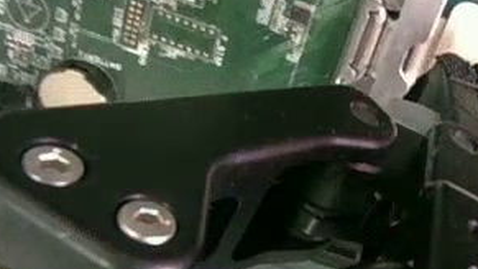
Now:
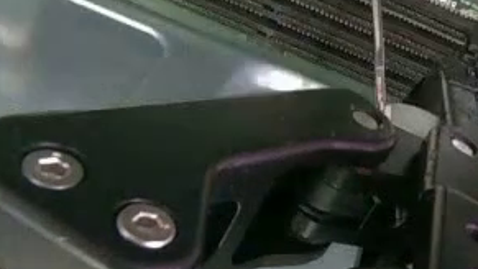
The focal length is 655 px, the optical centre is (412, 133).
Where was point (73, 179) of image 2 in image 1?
on the gripper
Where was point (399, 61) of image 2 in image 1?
out of view
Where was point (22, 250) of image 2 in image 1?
on the gripper
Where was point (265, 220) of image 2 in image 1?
on the gripper
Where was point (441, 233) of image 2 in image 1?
on the gripper
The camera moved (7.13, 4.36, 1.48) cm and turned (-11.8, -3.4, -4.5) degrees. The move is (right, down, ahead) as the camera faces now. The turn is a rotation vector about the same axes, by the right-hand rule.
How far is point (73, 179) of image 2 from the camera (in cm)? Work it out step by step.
Same point in image 1: it moves with the camera, so can't triangulate
Depth by eye ≈ 6.9 cm
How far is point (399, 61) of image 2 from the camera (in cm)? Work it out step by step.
Same point in image 1: out of view, so can't triangulate
Depth by eye ≈ 21.8 cm
